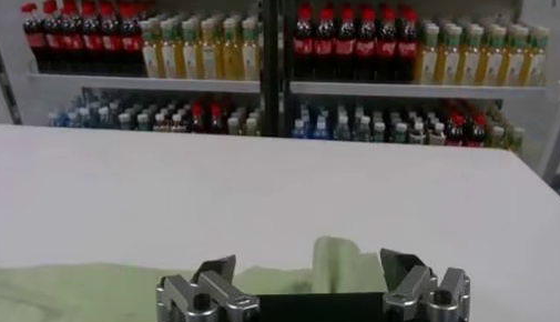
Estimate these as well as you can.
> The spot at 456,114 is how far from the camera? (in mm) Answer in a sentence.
Looking through the camera, the spot at 456,114 is about 1314mm away.
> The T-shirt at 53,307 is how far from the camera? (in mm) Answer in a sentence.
Looking through the camera, the T-shirt at 53,307 is about 310mm away.
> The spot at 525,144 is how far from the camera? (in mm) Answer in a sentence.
Looking through the camera, the spot at 525,144 is about 1323mm away.
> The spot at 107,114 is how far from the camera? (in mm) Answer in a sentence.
Looking through the camera, the spot at 107,114 is about 1457mm away.
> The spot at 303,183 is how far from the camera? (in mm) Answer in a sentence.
Looking through the camera, the spot at 303,183 is about 487mm away.
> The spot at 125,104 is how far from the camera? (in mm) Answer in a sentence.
Looking through the camera, the spot at 125,104 is about 1567mm away.
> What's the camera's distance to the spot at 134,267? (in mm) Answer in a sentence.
The distance from the camera to the spot at 134,267 is 347mm.
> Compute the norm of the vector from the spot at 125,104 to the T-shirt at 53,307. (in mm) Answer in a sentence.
The real-world distance between the spot at 125,104 and the T-shirt at 53,307 is approximately 1382mm.
